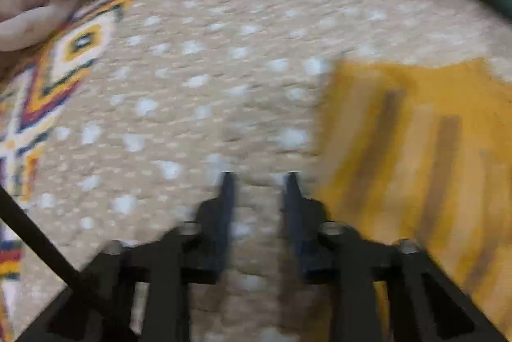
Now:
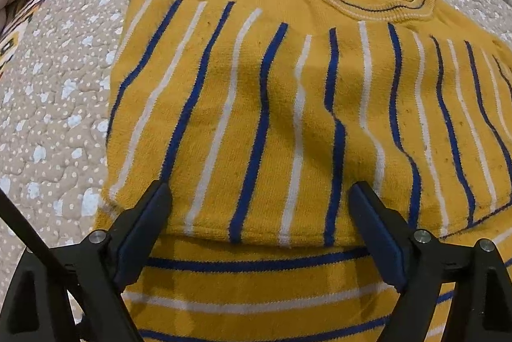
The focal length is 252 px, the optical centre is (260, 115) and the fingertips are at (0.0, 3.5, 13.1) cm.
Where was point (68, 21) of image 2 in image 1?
[192, 41]
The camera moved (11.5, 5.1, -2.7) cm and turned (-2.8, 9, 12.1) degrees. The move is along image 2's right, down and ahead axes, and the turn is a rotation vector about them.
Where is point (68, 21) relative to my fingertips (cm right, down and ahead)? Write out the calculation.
Same point in image 1: (192, 41)
Lens distortion: too large to triangulate
Estimated depth ≈ 20.0 cm
Right of the camera ≈ -20.8 cm
Down from the camera ≈ -10.2 cm
From the fingertips = (right, down, depth) - fingertips = (-20.8, -10.2, 20.0) - (0.0, 3.5, 13.1) = (-20.8, -13.7, 6.9) cm
Between the fingers? no
